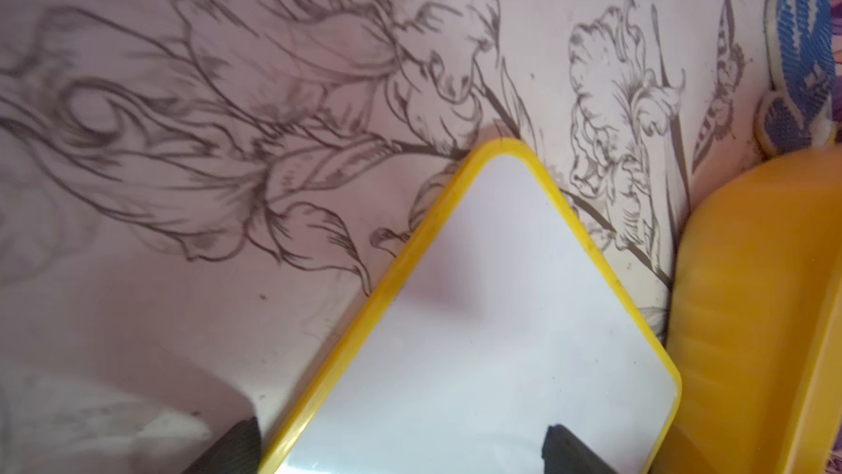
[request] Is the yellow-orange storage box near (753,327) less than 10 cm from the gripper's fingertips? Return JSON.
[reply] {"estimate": false}
